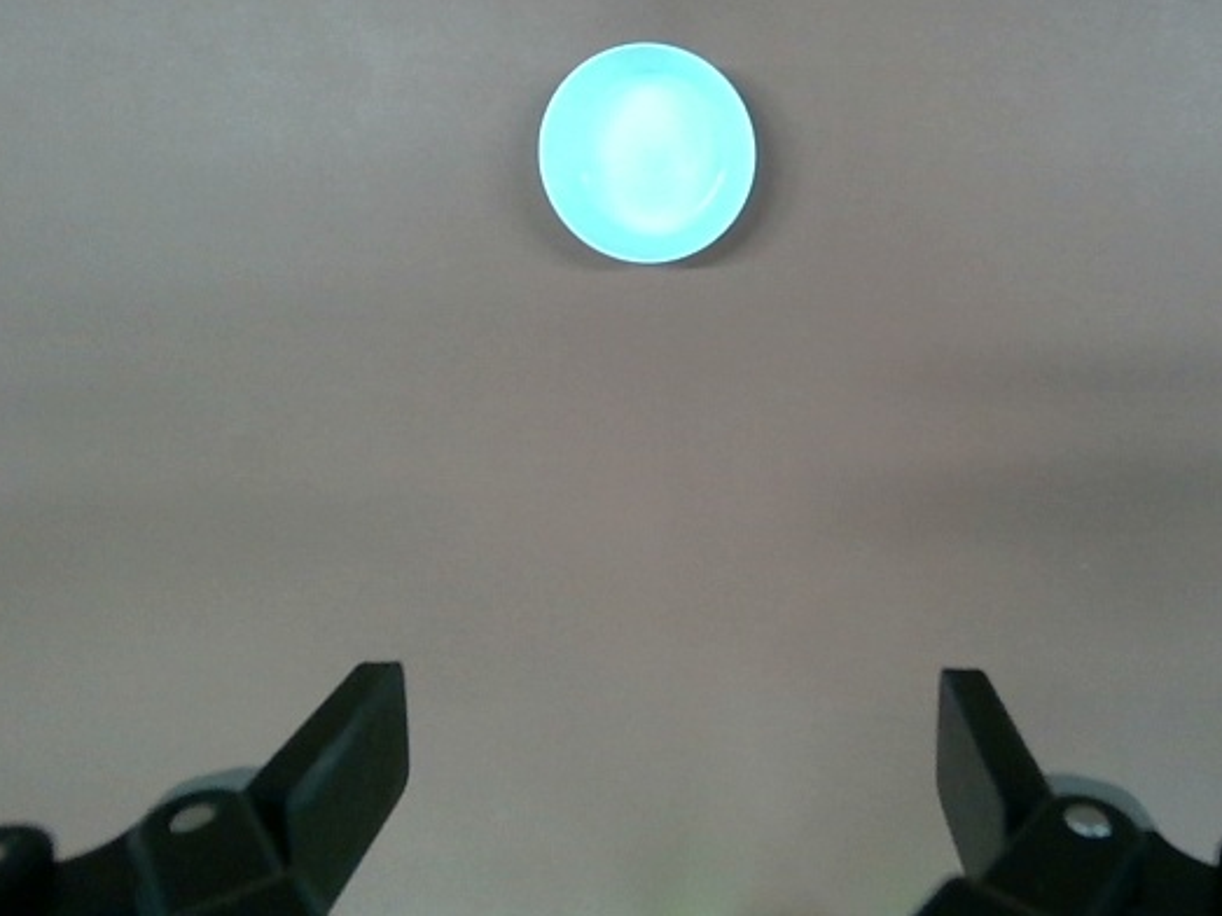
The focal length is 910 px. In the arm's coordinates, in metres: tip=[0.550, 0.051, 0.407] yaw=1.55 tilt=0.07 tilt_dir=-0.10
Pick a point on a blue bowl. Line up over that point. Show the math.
Blue bowl: pixel (646, 134)
Where the gripper would land: (721, 336)
Offset right in the image ≈ -0.043 m
Offset up in the image ≈ 0.123 m
Image right, in the arm's axes = (cos(yaw), sin(yaw)) = (cos(1.55), sin(1.55)) = (0.021, 1.000)
Image up, in the arm's axes = (-sin(yaw), cos(yaw)) = (-1.000, 0.021)
Move = offset right · image right + offset up · image up = -0.043 · (0.021, 1.000) + 0.123 · (-1.000, 0.021) = (-0.124, -0.040) m
Target = tip + move = (0.550, 0.051) + (-0.124, -0.040) = (0.426, 0.011) m
Length of the move = √((-0.124)² + (-0.040)²) = 0.130 m
Lined up already (within 0.02 m)? 0.130 ≥ 0.02, so no
